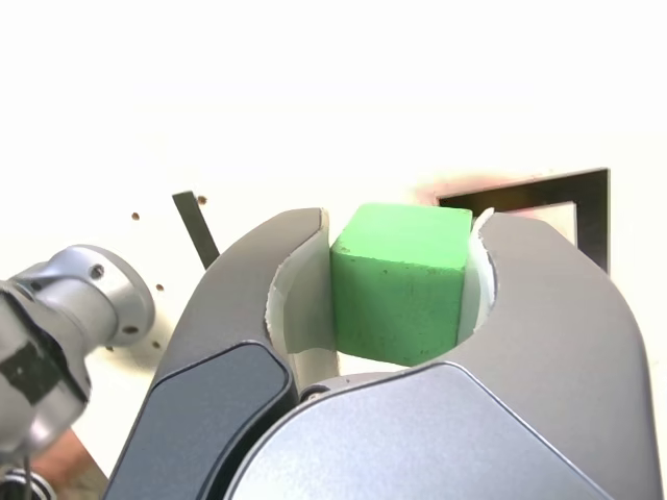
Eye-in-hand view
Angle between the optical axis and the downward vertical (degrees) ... 29°
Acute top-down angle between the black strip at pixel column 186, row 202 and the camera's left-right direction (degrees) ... 74°
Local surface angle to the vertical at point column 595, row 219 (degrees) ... 90°
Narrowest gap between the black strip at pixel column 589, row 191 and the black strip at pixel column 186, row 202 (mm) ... 172 mm
